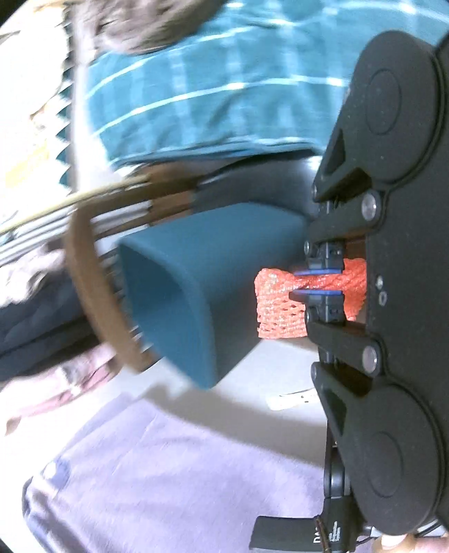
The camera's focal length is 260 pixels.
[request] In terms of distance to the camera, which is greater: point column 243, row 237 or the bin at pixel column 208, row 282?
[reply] Point column 243, row 237
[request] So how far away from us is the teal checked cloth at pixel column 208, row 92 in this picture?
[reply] 0.326 m
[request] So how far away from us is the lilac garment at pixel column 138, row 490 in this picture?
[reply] 0.478 m
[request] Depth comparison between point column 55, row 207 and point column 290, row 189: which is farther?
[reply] Point column 55, row 207
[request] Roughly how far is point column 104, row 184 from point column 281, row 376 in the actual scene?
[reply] 1.412 m
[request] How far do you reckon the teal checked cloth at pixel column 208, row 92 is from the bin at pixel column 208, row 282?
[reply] 0.307 m
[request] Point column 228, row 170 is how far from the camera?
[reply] 0.536 m
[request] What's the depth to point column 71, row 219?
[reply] 0.445 m
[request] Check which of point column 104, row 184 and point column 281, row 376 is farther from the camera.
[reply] Point column 104, row 184
